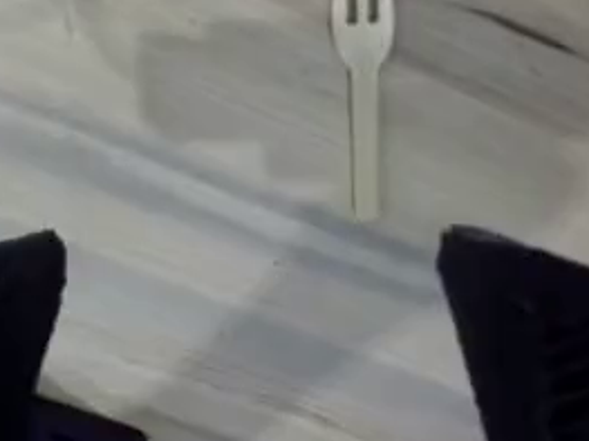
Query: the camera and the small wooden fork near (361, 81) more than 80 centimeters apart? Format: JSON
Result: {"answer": false}
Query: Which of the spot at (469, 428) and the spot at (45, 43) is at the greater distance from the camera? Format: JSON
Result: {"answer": "spot at (469, 428)"}
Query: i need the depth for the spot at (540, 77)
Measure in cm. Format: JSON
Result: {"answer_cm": 35.9}
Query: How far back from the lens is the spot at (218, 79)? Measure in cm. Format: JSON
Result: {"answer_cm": 35.0}
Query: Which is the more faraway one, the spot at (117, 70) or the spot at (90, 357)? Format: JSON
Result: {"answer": "spot at (90, 357)"}
